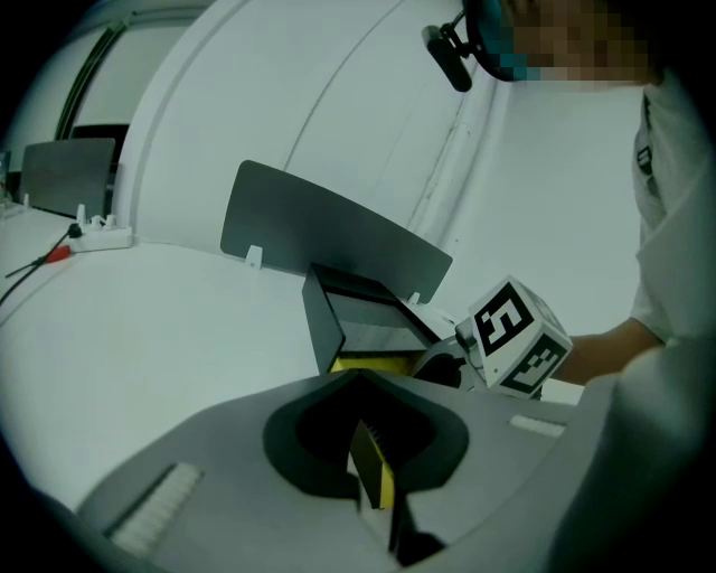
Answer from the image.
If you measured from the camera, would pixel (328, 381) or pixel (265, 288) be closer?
pixel (328, 381)
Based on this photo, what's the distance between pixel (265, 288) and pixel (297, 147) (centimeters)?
43.3
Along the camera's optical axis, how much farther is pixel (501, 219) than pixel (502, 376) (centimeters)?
60.1
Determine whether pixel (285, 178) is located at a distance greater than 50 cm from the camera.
No
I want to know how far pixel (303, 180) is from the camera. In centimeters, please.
36.1
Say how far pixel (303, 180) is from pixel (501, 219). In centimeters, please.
94.6
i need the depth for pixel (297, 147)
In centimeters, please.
41.2
